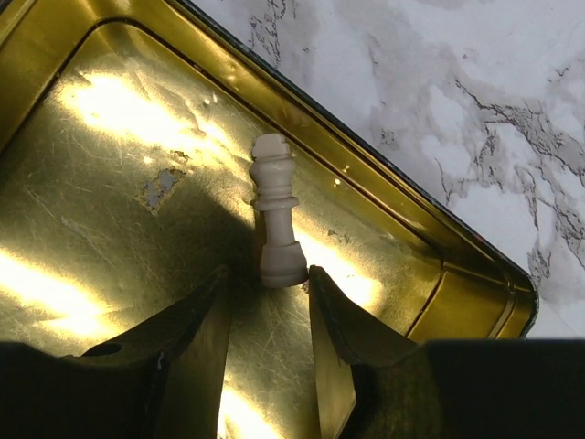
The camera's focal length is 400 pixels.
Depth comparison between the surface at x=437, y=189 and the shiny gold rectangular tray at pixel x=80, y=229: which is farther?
The surface at x=437, y=189 is further away.
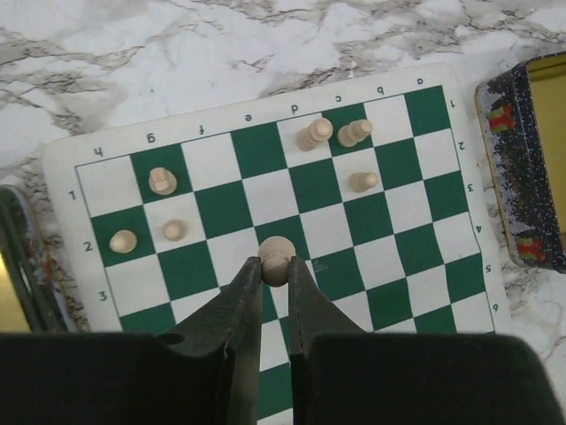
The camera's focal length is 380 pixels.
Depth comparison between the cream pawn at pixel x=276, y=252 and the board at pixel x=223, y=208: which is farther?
The board is further away.
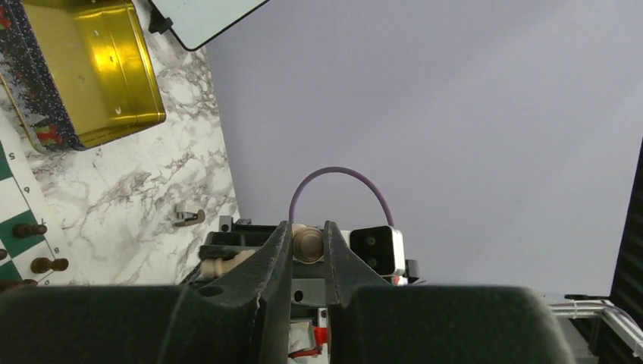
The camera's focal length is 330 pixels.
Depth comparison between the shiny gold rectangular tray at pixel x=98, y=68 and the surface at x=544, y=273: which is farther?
The surface at x=544, y=273 is further away.
